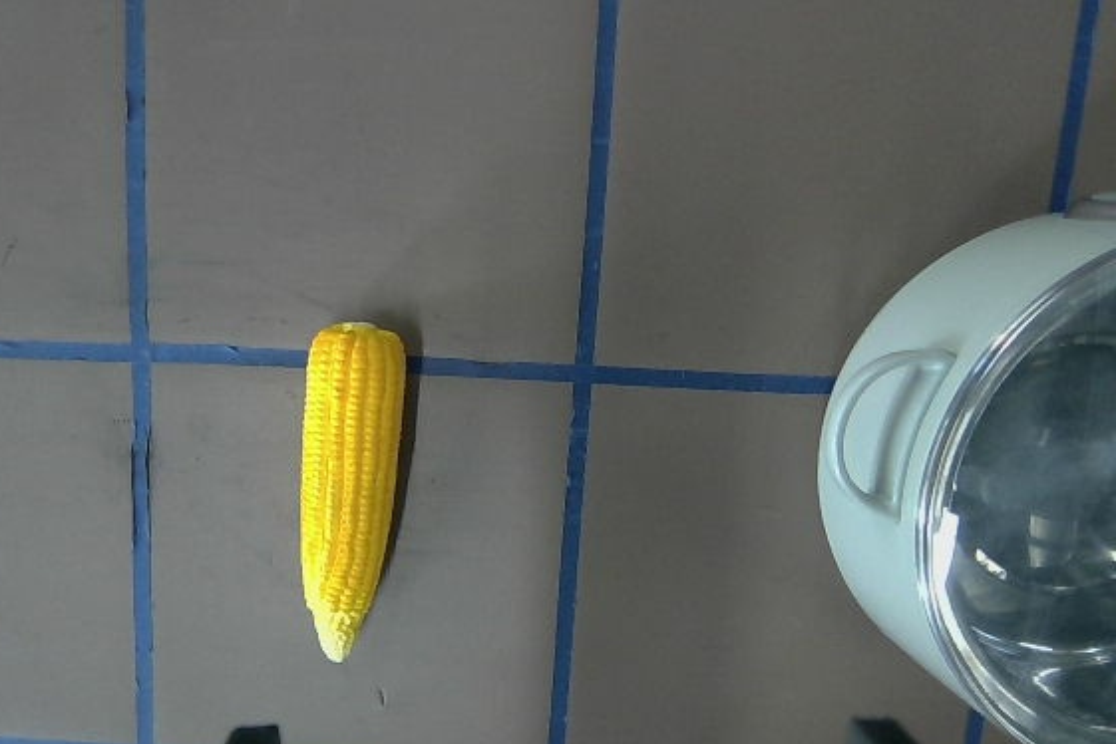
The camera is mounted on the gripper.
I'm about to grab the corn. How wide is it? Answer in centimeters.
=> Something like 4.7 centimeters.
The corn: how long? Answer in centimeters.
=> I'd put the corn at 18.2 centimeters.
